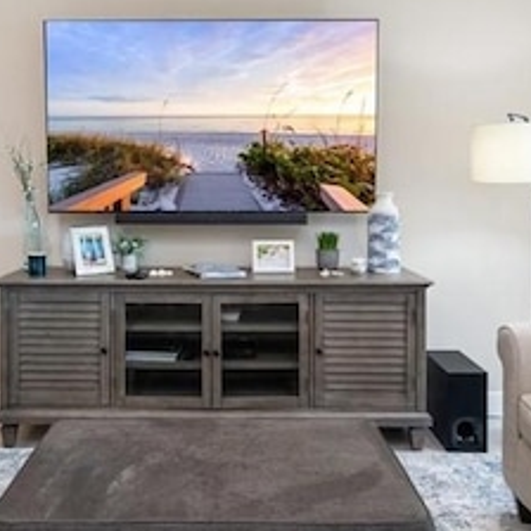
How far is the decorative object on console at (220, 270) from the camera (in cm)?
308.4
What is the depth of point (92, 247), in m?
3.064
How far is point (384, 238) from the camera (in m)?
3.041
